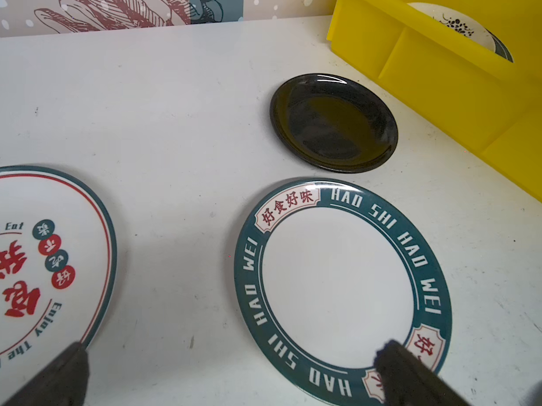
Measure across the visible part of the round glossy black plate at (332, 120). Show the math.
Physical span ≈ 14.8 cm
Edges: (274, 93), (393, 152)
Span in the image = √((393 - 274)² + (152 - 93)²) = 133 px
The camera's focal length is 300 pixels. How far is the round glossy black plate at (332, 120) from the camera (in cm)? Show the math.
Depth = focal length · physical span / span in the image = 300 · 14.8 / 133 = 33.4 cm
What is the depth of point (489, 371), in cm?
23.3
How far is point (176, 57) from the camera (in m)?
0.416
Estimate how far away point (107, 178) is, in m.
0.303
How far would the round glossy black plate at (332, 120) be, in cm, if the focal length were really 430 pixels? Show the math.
Depth = focal length · physical span / span in the image = 430 · 14.8 / 133 = 47.8 cm
